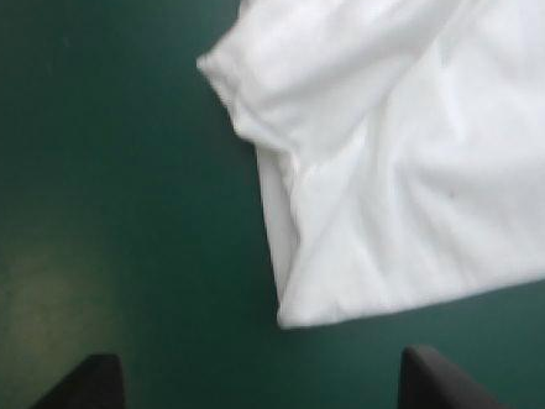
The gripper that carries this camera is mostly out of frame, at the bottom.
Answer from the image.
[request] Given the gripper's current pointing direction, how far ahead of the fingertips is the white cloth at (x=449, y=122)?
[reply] 142 millimeters.
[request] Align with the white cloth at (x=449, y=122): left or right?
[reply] Right.
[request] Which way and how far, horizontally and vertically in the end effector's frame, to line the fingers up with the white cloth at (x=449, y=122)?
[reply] Right by 76 millimeters and up by 27 millimeters.
